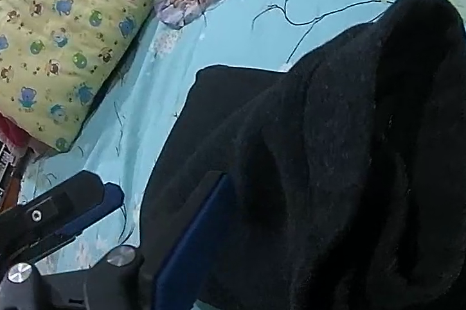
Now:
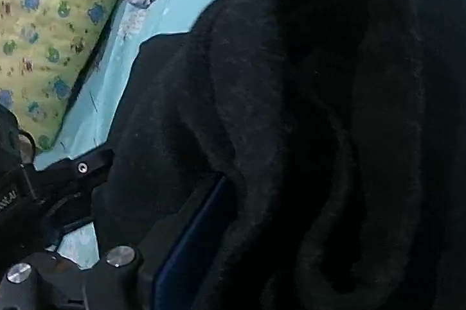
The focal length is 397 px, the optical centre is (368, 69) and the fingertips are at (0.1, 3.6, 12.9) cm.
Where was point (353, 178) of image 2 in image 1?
[409, 200]
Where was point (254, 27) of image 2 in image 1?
[356, 80]
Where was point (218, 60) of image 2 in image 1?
[315, 99]
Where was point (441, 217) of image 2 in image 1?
out of view
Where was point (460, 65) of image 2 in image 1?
out of view
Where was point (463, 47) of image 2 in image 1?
out of view
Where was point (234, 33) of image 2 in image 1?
[334, 82]
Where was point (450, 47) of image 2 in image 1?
out of view
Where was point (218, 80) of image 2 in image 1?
[310, 114]
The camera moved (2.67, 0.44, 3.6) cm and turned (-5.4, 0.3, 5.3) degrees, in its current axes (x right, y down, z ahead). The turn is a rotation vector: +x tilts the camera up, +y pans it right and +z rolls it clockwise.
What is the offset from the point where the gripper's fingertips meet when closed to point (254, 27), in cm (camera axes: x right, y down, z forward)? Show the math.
In image 1: (356, 80)
Lens distortion: small
Without the rotation = (356, 80) rotated by (5.4, -0.3, -5.3) degrees = (353, 44)
Parallax in x = 353 - 254 = 99 px
Pixels from centre = 353 - 368 = -15 px
Depth = (focal length * move right - pixels from centre * move ahead) / parallax = (397 * 2.67 - (-15) * 3.6) / 99 = (1059.99 - (-54)) / 99 = 1113.99 / 99 = 11.3 cm
Right of the camera = (x - centre x) * depth / focal length = (254 - 368) * 11.3 / 397 = -3.2 cm
Down from the camera = (y - centre y) * depth / focal length = (27 - 69) * 11.3 / 397 = -1.2 cm
Offset = (right, down, depth) - fingertips = (-3.2, -1.2, 11.3) - (0.1, 3.6, 12.9) = (-3.3, -4.8, -1.6) cm
Would closing now pinch that exact spot? no
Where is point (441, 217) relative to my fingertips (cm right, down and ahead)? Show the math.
In image 1: out of view, so can't triangulate
Depth: about 11.3 cm
Right of the camera: about 2.2 cm
Down from the camera: about 4.5 cm
Offset = (right, down, depth) - fingertips = (2.2, 4.5, 11.3) - (0.1, 3.6, 12.9) = (2.1, 0.9, -1.6) cm
Would closing now pinch that exact spot? maybe
